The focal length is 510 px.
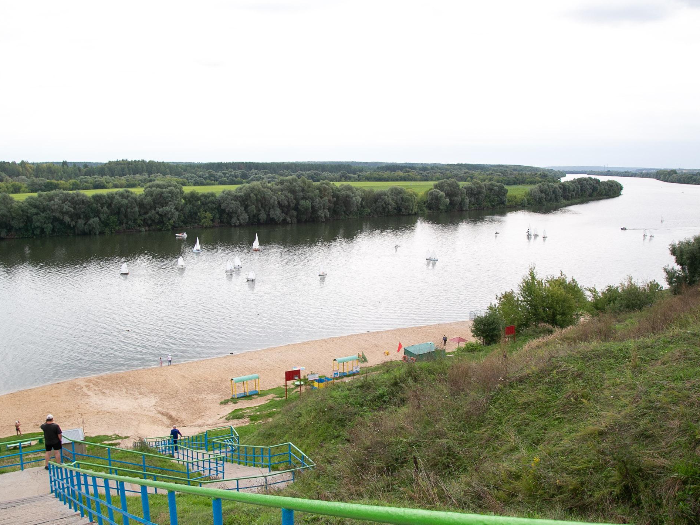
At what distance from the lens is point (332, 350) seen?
34574 millimetres

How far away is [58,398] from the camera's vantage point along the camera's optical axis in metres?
26.4

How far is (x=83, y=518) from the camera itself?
25.9 ft

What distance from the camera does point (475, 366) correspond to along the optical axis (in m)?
13.5

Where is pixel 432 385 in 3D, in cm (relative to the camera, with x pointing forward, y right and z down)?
(1427, 224, 341)

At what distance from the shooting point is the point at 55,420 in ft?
78.1

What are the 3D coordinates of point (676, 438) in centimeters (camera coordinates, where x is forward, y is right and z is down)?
(763, 464, 252)

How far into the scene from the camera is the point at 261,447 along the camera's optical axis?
45.9 feet

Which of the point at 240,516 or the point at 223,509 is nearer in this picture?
the point at 240,516

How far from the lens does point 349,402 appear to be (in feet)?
50.4

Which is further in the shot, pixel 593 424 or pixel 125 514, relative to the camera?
pixel 593 424

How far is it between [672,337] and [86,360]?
3247 cm

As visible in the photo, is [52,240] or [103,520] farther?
[52,240]

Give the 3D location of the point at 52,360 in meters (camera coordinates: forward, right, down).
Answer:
(32.14, -19.78, 6.52)

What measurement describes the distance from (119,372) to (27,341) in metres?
10.3

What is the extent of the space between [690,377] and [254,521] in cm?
787

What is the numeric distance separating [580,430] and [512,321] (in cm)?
1995

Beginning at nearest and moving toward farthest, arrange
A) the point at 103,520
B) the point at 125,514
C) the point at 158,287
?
the point at 125,514 → the point at 103,520 → the point at 158,287

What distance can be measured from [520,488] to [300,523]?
3346 millimetres

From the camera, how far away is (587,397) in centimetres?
1030

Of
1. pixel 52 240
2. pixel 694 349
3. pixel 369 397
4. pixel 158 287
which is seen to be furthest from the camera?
pixel 52 240

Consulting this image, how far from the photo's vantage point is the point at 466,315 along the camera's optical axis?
1691 inches

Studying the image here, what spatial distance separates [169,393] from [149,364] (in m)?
5.70
